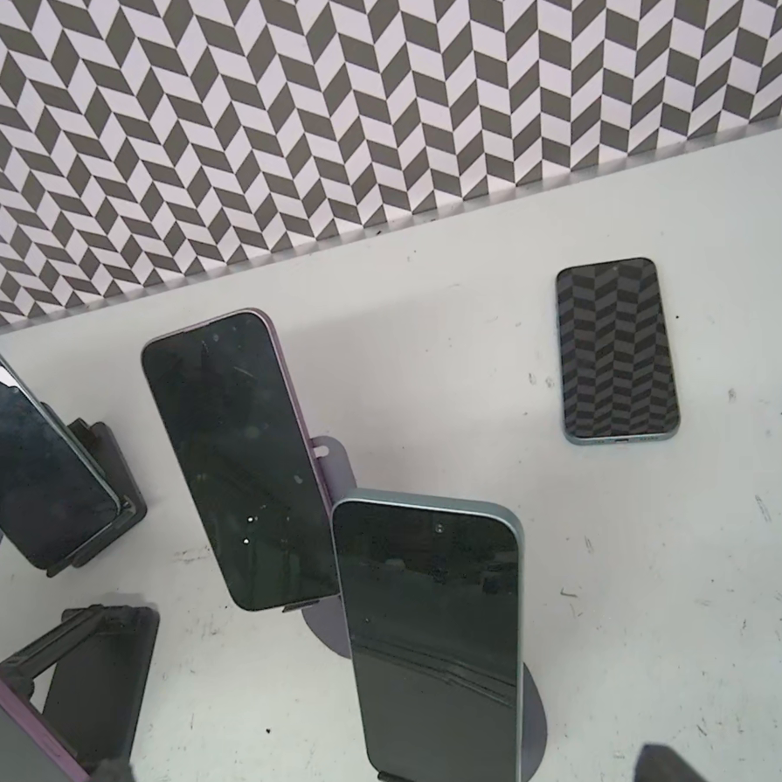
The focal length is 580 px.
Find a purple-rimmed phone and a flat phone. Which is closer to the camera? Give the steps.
Purple-rimmed phone: pixel (238, 455), depth ≈ 29.1 cm
Flat phone: pixel (614, 346), depth ≈ 40.7 cm
Depths: 29.1 < 40.7
Answer: purple-rimmed phone
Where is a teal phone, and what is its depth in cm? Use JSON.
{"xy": [429, 646], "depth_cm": 21.6}
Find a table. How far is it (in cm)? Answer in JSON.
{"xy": [739, 729], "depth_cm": 29.0}
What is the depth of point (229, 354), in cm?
27.1
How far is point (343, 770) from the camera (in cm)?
32.7
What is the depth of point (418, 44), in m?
0.45
